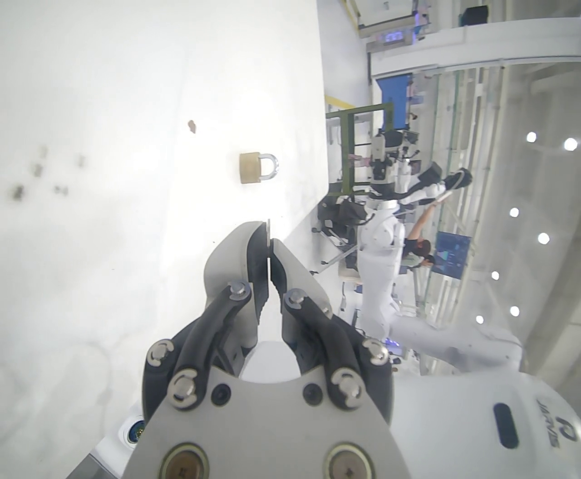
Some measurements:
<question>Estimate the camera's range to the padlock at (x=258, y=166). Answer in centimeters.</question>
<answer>Roughly 32.5 centimeters</answer>
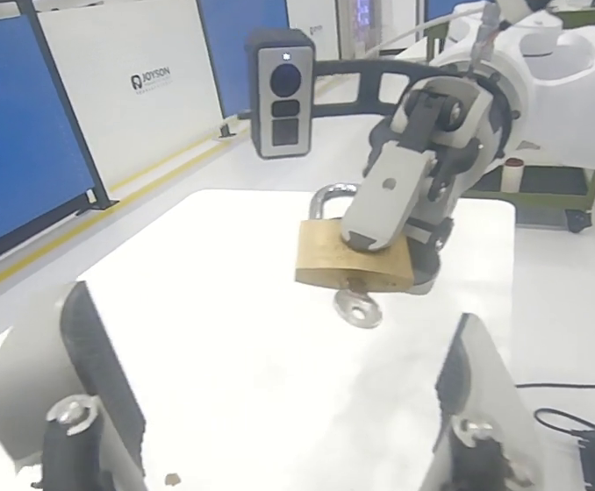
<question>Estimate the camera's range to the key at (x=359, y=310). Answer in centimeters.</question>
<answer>Roughly 16.5 centimeters</answer>
